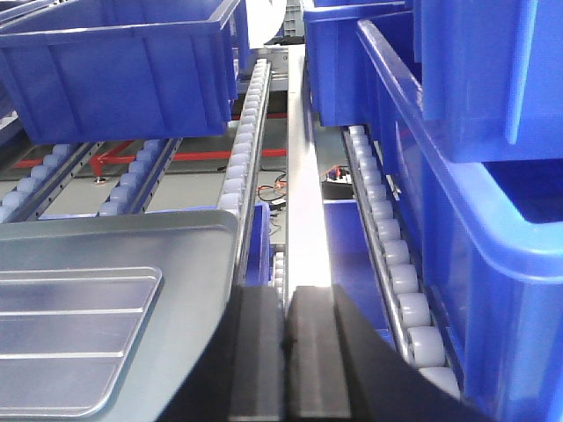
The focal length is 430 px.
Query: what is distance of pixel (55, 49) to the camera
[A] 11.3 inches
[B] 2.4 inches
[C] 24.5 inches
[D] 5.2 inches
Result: [C] 24.5 inches
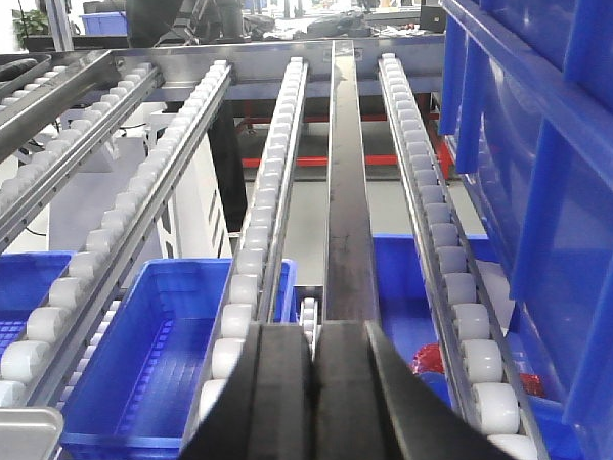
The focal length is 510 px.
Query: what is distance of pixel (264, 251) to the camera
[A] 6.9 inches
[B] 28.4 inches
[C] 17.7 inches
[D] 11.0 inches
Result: [C] 17.7 inches
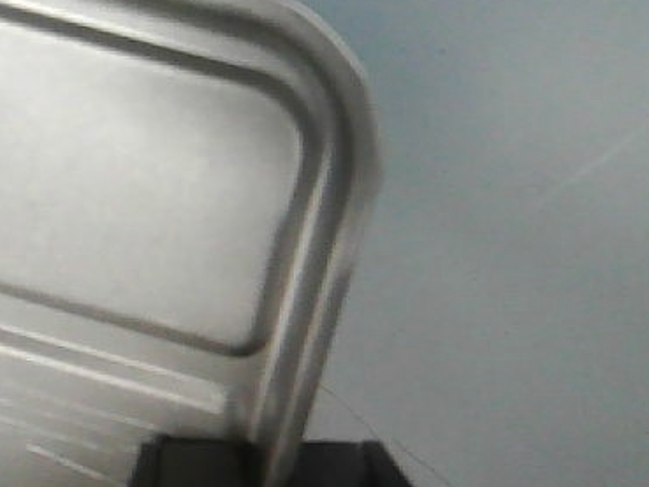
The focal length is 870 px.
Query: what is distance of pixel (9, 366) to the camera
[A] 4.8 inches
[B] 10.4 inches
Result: [A] 4.8 inches
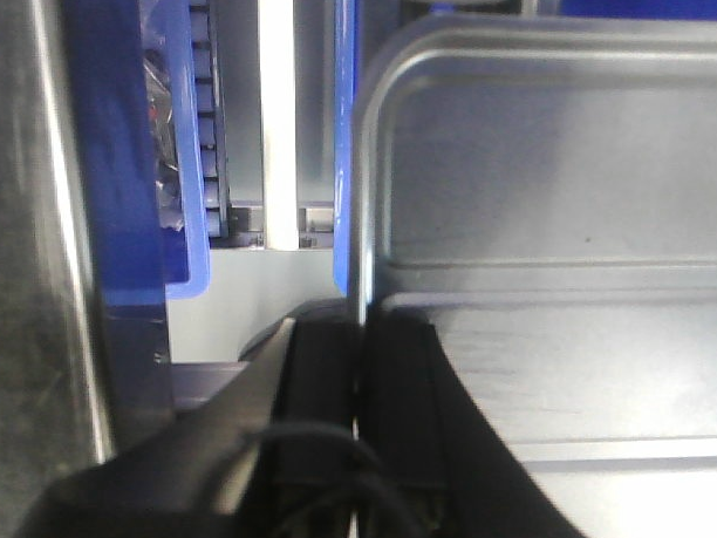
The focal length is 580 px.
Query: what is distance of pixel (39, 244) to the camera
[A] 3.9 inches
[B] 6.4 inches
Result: [A] 3.9 inches
